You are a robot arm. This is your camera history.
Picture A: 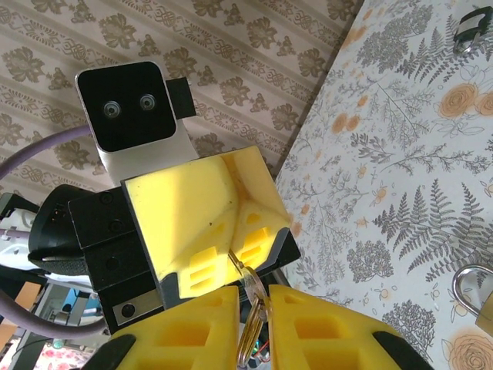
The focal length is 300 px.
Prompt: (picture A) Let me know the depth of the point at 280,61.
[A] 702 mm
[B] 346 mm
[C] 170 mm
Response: [A] 702 mm

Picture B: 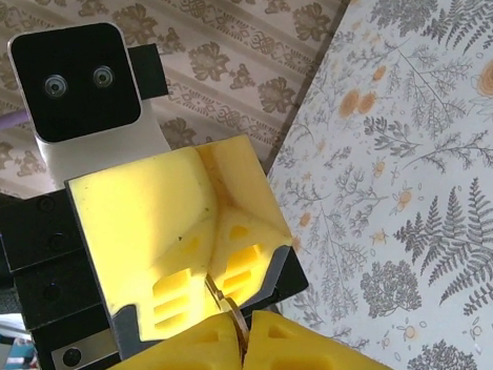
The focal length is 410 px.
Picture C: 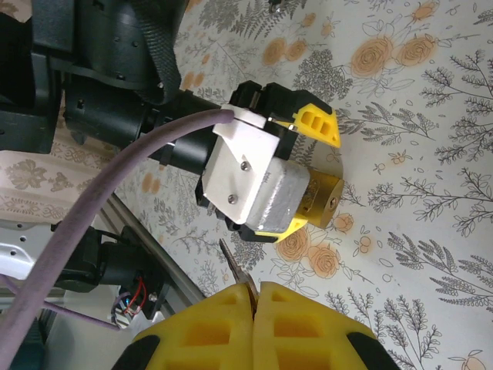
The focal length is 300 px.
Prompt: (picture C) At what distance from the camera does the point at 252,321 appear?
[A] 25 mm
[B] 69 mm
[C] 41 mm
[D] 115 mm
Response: [B] 69 mm

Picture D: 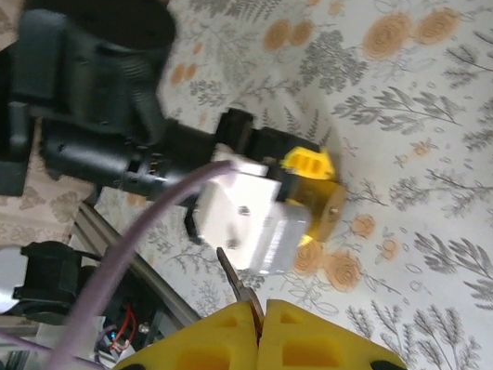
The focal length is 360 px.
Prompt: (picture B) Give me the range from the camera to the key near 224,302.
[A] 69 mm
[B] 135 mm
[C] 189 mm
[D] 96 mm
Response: [D] 96 mm

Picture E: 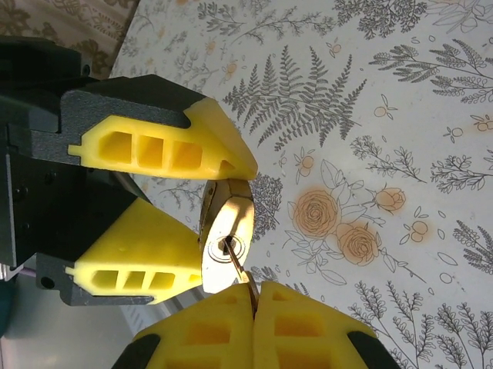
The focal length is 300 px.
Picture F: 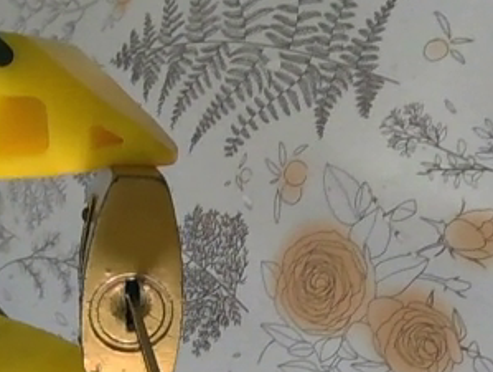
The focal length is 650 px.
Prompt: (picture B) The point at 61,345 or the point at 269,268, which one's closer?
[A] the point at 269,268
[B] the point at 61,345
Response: [A] the point at 269,268

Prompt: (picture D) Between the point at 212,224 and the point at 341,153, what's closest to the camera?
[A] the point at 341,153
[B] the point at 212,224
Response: [B] the point at 212,224

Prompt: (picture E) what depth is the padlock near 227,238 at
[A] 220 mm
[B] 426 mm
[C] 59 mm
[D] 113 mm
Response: [D] 113 mm

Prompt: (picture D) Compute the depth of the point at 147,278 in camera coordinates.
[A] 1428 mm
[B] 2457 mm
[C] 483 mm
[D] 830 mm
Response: [C] 483 mm

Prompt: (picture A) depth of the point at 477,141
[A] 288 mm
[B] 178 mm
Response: [A] 288 mm

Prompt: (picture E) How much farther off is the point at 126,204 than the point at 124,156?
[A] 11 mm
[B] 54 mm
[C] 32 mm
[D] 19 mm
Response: [B] 54 mm

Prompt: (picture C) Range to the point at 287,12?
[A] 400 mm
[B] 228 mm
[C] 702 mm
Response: [A] 400 mm

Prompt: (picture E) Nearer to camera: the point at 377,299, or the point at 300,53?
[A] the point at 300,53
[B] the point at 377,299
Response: [B] the point at 377,299

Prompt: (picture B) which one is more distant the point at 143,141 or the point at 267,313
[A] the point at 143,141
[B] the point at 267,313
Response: [A] the point at 143,141

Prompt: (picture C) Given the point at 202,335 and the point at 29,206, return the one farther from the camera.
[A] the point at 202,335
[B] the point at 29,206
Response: [B] the point at 29,206

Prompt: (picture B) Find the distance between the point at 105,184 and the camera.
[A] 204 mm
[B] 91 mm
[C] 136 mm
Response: [B] 91 mm

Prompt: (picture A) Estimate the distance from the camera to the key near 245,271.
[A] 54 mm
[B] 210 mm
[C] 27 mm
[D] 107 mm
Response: [D] 107 mm

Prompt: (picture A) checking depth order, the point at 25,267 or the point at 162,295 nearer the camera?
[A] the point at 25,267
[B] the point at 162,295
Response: [B] the point at 162,295

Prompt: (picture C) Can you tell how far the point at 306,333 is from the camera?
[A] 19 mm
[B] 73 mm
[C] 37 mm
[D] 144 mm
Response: [B] 73 mm

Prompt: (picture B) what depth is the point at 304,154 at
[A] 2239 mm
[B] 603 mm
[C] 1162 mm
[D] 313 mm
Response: [B] 603 mm

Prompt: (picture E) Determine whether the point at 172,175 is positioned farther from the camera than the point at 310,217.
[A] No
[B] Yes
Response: [A] No

